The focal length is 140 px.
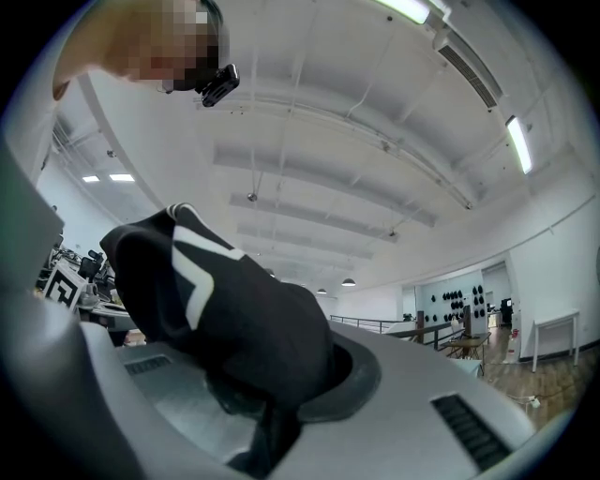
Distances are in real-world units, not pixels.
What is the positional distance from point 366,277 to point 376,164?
4783 mm

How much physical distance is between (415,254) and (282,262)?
527.5cm

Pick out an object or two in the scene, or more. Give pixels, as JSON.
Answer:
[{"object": "cloth", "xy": [224, 308]}]

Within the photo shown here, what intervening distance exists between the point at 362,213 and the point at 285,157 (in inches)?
95.20

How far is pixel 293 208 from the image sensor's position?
385.7 cm

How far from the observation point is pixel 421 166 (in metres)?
1.775

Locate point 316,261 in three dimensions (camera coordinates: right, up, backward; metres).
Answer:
(0.753, -0.683, -6.267)

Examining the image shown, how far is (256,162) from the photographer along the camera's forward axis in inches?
96.32

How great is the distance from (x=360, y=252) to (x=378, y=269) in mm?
985

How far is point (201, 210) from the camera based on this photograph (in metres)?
2.666

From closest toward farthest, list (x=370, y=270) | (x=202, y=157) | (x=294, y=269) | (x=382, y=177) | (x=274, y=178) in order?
(x=202, y=157), (x=382, y=177), (x=274, y=178), (x=370, y=270), (x=294, y=269)

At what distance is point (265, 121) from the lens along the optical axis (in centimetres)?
169.4

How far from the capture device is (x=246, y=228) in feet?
16.476

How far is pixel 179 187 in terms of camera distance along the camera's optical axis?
71.36 inches

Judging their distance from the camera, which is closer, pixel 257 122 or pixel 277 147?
pixel 257 122

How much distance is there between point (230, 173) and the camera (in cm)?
276.3

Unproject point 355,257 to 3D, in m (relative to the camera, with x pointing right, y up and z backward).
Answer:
(2.359, -0.482, -5.696)

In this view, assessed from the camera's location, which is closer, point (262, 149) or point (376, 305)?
point (262, 149)
